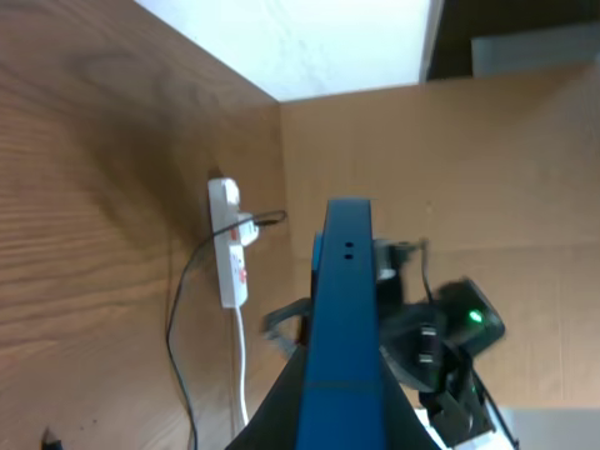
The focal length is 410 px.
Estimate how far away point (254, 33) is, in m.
0.609
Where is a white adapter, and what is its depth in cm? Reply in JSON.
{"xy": [236, 238], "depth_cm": 62.2}
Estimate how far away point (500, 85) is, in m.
0.932
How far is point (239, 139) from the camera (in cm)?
78.1
